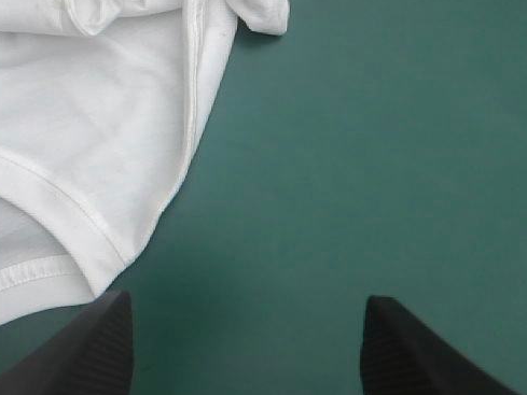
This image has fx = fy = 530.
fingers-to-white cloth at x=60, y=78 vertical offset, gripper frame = 2.9 cm up
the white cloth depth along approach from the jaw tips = 18.6 cm
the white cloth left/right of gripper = left
